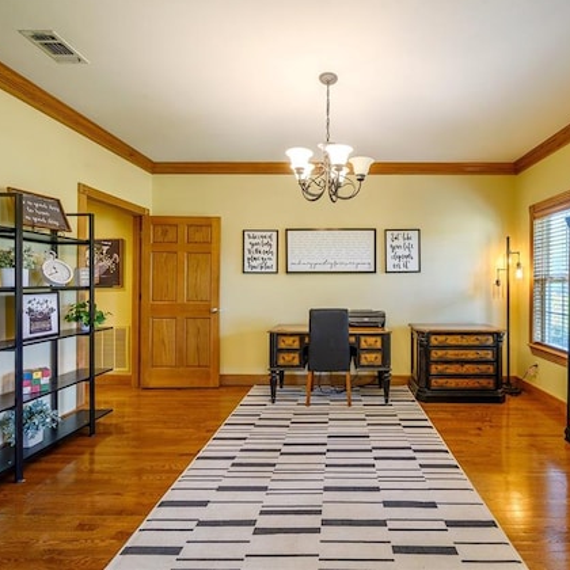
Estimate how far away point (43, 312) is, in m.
2.808
